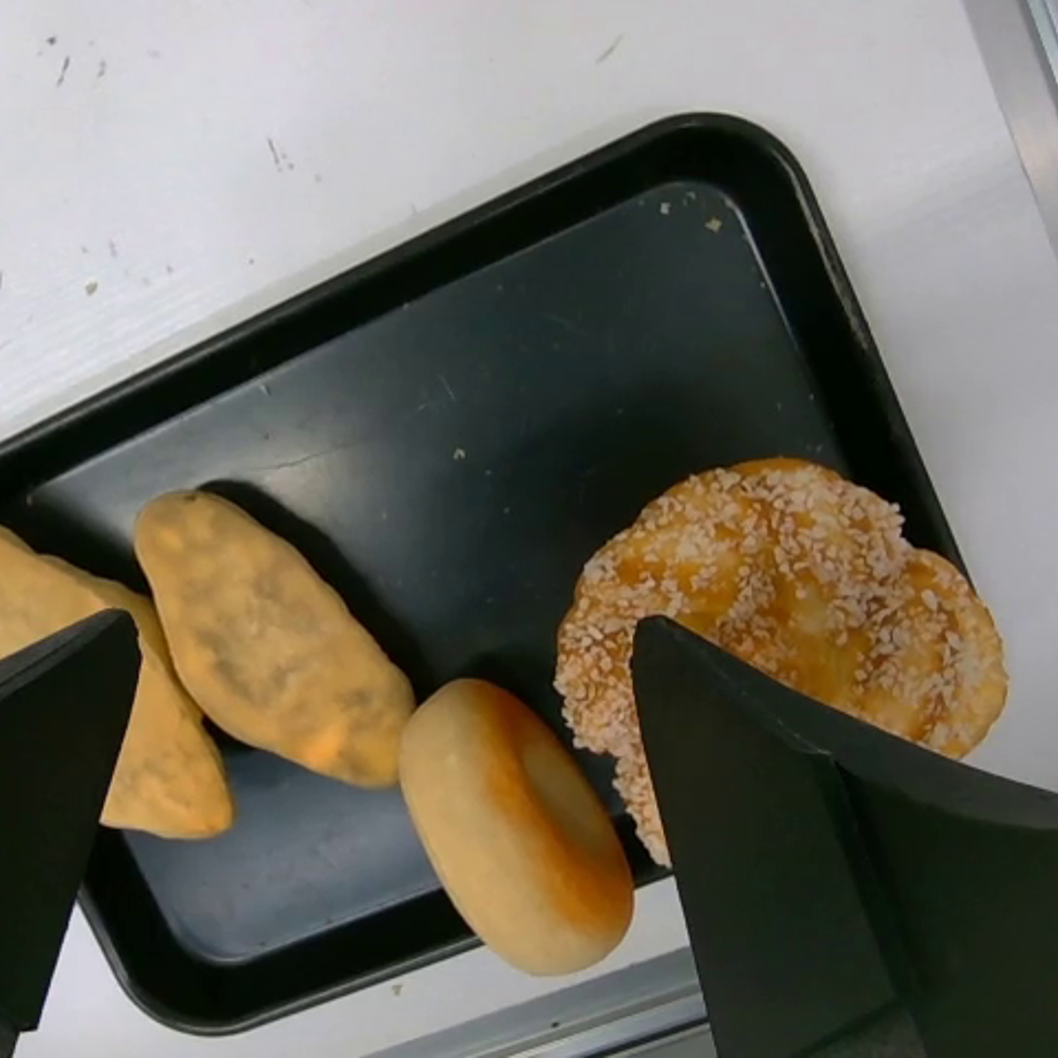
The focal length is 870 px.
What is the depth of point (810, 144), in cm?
29.7
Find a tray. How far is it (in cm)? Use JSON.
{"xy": [571, 375], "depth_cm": 31.2}
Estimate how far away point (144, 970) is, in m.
0.340
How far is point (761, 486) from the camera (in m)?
0.236
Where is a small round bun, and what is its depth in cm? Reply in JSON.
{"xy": [516, 827], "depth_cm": 26.0}
